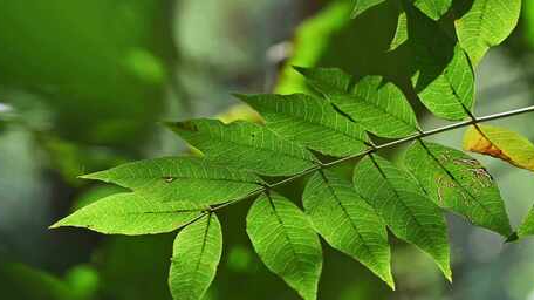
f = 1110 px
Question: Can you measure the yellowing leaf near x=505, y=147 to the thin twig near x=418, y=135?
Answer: Approximately 1.5 inches.

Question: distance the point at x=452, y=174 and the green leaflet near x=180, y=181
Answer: Approximately 4.6 inches.

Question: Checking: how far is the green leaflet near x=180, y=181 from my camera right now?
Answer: Approximately 18.8 inches.

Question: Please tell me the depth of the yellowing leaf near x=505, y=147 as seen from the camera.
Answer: Approximately 19.1 inches.

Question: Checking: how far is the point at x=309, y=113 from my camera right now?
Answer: Approximately 18.8 inches.

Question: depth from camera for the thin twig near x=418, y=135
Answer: Approximately 19.0 inches.

